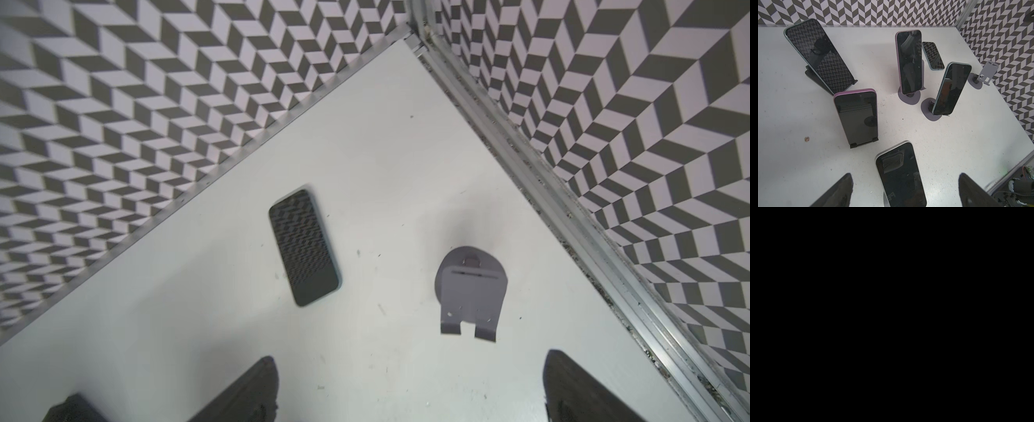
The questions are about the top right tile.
Q: Please determine whether the black stand at (x=854, y=146) is closer to the camera than the white-rimmed phone at (x=901, y=177). Reply YES or NO.
A: NO.
Q: camera to the purple-rimmed phone at (x=856, y=116) distance pls
Roughly is fine. Answer in a sentence.
A: The purple-rimmed phone at (x=856, y=116) sits about 24 cm away.
Q: distance camera the point at (x=883, y=157)
Roughly is fine. Answer in a sentence.
A: It's about 19 cm away.
Q: Which object, the point at (x=892, y=79) or the point at (x=851, y=167), has more distance to the camera? Answer in a sentence.
A: I'd go with the point at (x=892, y=79).
Q: From the camera's point of view, how much farther is the point at (x=782, y=16) than the point at (x=907, y=159)? Roughly is fine. Tell me briefly.
A: Looks like 24 cm.
Q: From the camera's point of view, is the point at (x=882, y=16) or the point at (x=937, y=125) farther away? Tell me briefly.
A: Looks like the point at (x=882, y=16).
Q: What's the spatial distance between the purple-rimmed phone at (x=856, y=116) and the black stand at (x=854, y=146)? Roughly is fine. Tell me briefly.
A: Roughly 10 cm in a straight line.
Q: How much distance lies between the point at (x=882, y=16) and the white-rimmed phone at (x=901, y=177), point to point? Roughly is fine. Answer in a sentence.
A: That's roughly 60 cm.
